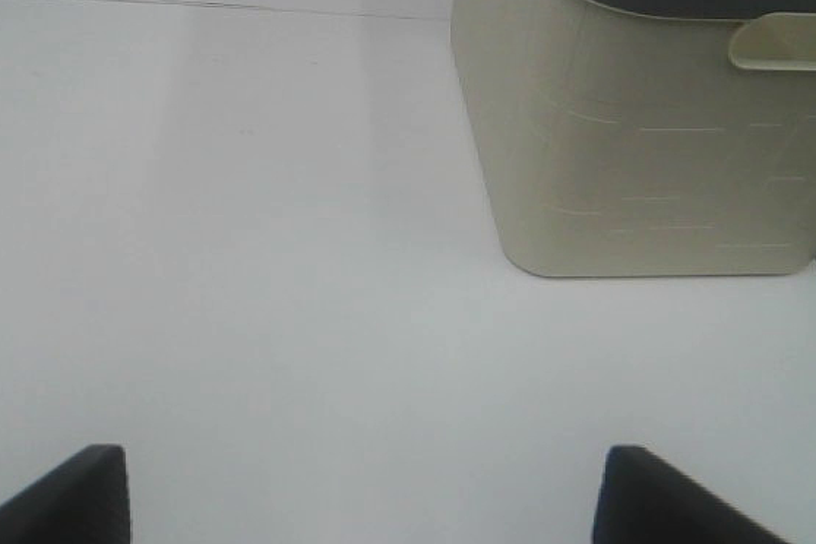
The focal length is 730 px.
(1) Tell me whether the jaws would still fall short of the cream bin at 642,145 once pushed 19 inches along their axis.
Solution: no
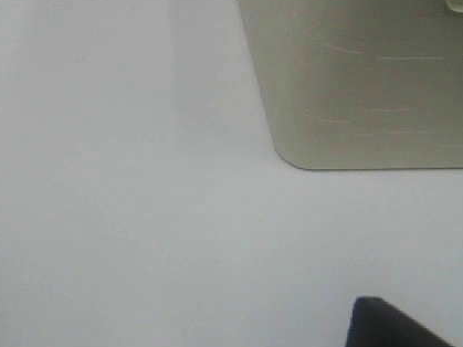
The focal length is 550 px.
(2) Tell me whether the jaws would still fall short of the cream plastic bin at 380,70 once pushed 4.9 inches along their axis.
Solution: yes
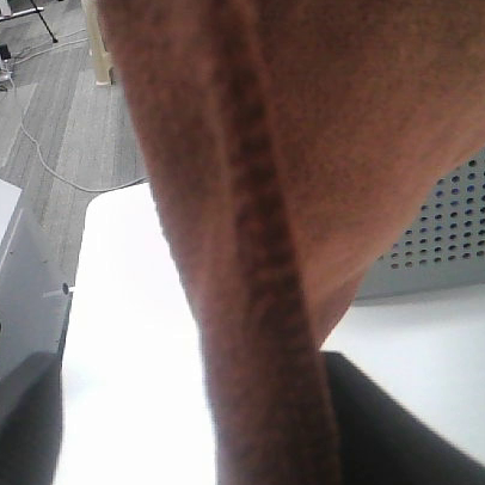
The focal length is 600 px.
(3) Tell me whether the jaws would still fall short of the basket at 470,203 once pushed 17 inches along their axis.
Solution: no
